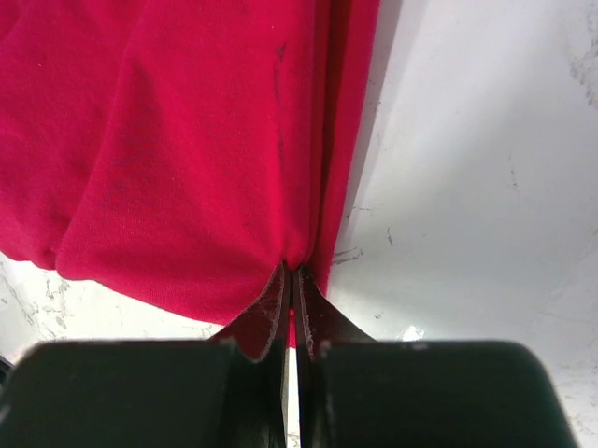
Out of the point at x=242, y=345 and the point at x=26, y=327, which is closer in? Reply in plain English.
Checking the point at x=242, y=345 against the point at x=26, y=327, the one with less depth is the point at x=242, y=345.

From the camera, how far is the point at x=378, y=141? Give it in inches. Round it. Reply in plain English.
The point at x=378, y=141 sits 5 inches from the camera.

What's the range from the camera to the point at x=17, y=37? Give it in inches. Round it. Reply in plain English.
Looking through the camera, the point at x=17, y=37 is about 6 inches away.

